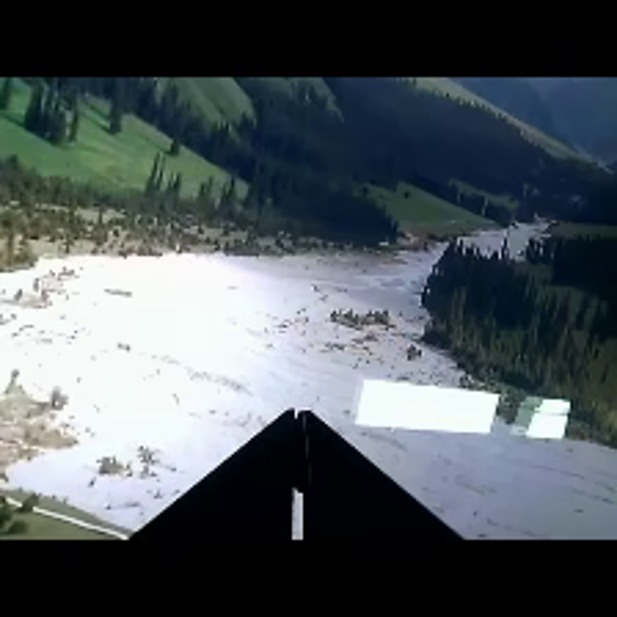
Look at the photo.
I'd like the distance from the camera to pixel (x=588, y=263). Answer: roughly 21.0 inches
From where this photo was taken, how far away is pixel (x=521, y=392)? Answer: roughly 20.5 inches
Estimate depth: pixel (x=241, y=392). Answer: roughly 16.9 inches
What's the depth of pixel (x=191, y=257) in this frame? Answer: roughly 16.0 inches
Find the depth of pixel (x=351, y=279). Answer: roughly 17.8 inches
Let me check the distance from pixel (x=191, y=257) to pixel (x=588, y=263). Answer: roughly 12.8 inches
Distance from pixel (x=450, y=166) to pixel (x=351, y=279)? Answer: roughly 4.4 inches
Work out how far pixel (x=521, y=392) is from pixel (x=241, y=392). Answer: roughly 9.2 inches
